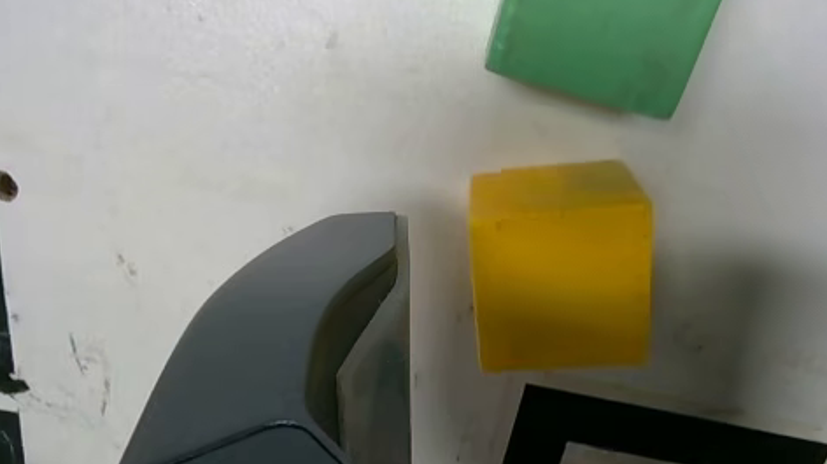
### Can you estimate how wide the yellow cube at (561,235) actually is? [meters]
I'd estimate 0.037 meters.

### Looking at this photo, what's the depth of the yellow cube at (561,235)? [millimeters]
I'd estimate 143 millimeters.

